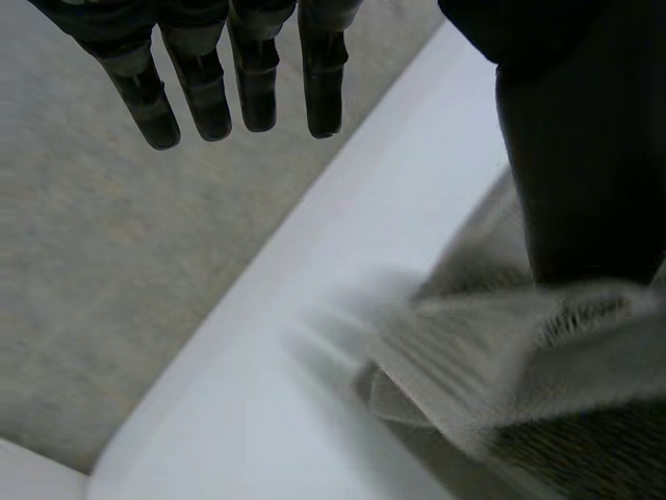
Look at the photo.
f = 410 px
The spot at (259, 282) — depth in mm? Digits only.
482
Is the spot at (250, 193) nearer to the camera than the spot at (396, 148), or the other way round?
spot at (396, 148)
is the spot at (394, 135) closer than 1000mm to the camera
Yes
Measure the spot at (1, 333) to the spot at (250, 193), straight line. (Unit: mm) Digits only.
328
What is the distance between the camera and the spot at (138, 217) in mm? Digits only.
504
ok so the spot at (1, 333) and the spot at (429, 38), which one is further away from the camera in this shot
spot at (429, 38)
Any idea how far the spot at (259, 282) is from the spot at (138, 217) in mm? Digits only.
175
